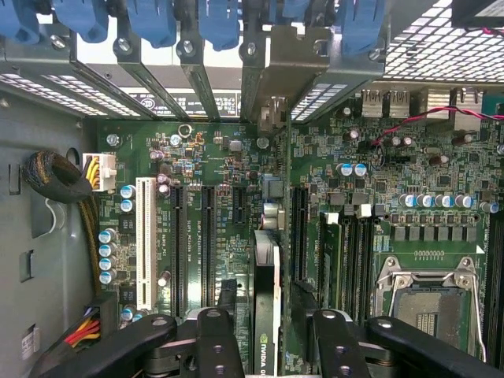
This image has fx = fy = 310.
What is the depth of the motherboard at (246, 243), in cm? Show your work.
Actual size ≈ 27.0 cm
Edges: (101, 246), (489, 239)
Size in pixels = sqrt((489 - 101)^2 + (246 - 239)^2) = 388 px
Distance = focal length * actual size / size in pixels = 310 * 27.0 / 388 = 21.6 cm
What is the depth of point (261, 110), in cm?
16.7
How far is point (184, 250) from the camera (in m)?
0.21
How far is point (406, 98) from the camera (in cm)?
19.6
